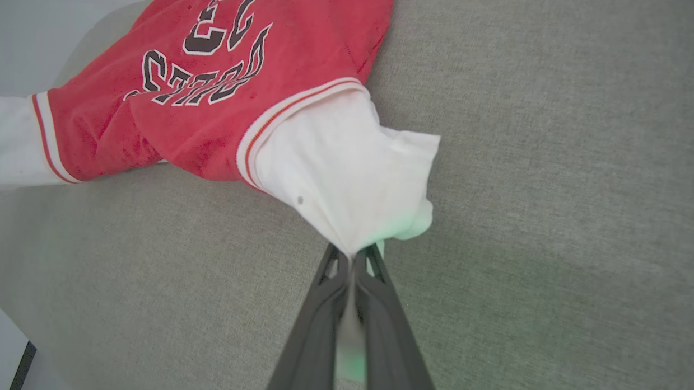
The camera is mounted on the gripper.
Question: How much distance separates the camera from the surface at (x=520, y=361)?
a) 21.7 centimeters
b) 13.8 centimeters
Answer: b) 13.8 centimeters

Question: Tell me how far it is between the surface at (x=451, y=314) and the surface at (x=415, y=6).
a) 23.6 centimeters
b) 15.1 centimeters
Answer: a) 23.6 centimeters

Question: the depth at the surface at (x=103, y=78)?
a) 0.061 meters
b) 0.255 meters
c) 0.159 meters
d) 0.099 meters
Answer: b) 0.255 meters

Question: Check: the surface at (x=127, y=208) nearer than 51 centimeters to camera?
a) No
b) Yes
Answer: b) Yes

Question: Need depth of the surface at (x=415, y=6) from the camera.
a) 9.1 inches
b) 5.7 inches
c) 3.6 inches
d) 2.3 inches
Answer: a) 9.1 inches

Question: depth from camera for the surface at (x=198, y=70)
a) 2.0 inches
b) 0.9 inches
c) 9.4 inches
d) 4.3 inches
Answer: c) 9.4 inches

